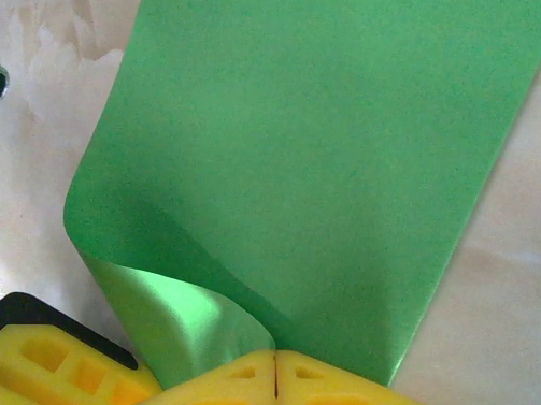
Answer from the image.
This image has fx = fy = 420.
How far should the fingers shift up or down, in the wrist frame, to be in line with the paper at column 337, row 145, in mm? Answer in JSON. Count up as positive.
=> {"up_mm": 48}
Which way must you shift to be aligned with the paper at column 337, row 145: left or right? Answer in JSON.
=> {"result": "right"}
What advance is still needed to bring the fingertips level with the paper at column 337, row 145, in mm? Answer in JSON.
=> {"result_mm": 15}
